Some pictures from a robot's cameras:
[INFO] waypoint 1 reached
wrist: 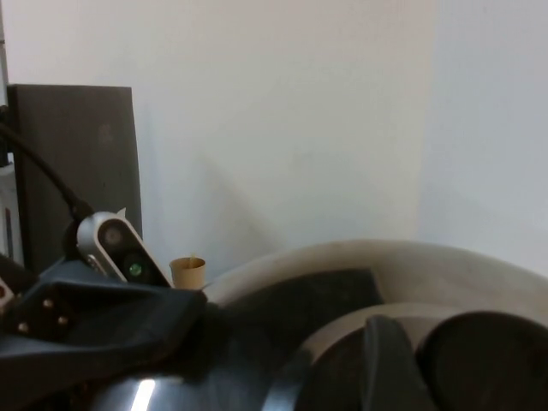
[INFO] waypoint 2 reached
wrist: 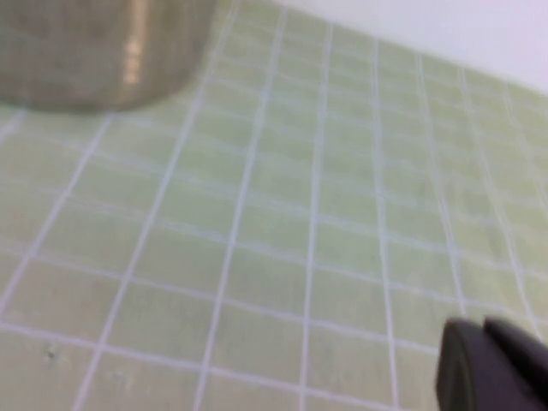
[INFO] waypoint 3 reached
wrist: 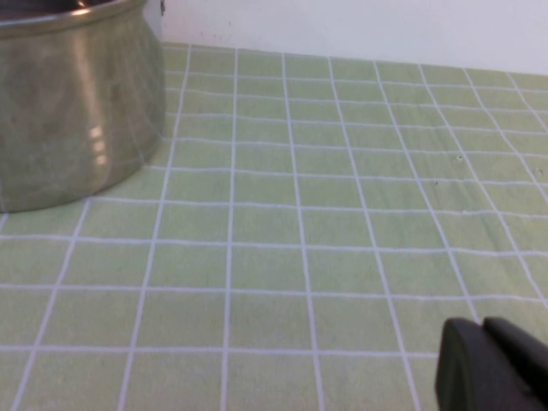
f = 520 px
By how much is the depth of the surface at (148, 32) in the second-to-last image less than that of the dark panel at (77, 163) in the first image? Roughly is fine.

27cm

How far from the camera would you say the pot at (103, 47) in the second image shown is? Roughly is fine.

30cm

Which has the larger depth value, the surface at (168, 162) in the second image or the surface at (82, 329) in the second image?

The surface at (168, 162) in the second image

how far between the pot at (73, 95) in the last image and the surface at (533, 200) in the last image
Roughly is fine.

34cm

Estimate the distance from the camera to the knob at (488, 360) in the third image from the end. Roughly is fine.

11cm

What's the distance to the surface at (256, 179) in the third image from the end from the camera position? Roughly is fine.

103cm

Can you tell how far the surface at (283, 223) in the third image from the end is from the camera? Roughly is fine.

105cm

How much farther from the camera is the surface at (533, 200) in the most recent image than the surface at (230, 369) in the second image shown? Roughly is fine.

16cm

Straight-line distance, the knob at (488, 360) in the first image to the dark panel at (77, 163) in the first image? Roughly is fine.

55cm

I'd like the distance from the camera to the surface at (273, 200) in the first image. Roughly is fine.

104cm

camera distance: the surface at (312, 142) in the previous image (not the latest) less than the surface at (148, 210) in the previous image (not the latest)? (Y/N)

N

